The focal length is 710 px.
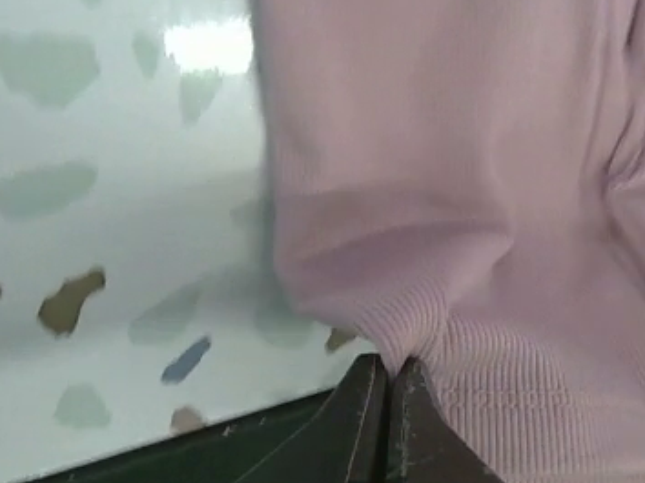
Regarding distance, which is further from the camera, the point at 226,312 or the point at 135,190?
the point at 226,312

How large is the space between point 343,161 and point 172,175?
0.132 feet

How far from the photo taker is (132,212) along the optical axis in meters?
0.172

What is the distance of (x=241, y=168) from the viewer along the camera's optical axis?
0.578 ft

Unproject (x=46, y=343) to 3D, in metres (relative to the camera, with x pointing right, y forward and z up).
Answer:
(-0.065, 0.180, -0.024)

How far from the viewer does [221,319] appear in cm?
19.3

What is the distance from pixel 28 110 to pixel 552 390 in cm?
12.9

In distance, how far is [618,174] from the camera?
207mm

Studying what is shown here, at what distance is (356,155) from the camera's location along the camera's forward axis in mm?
177

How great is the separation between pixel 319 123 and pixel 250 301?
53 mm

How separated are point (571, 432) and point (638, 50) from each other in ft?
0.368

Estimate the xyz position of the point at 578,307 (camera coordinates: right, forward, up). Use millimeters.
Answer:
(69, 185, -18)

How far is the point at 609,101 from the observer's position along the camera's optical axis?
0.198 m

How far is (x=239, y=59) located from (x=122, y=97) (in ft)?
0.086

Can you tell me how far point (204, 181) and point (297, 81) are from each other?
0.033 m

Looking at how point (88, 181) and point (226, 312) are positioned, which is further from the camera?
point (226, 312)

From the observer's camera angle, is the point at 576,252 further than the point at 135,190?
Yes

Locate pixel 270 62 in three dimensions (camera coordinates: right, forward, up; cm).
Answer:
(-1.1, 16.5, 4.0)

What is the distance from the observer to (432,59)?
0.175m

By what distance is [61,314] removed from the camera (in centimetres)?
17.8

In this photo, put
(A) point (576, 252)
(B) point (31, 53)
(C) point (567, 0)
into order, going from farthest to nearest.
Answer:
(A) point (576, 252) > (C) point (567, 0) > (B) point (31, 53)

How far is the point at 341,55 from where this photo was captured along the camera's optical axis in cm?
16.7

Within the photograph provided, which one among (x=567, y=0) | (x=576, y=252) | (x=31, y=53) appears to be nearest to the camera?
(x=31, y=53)
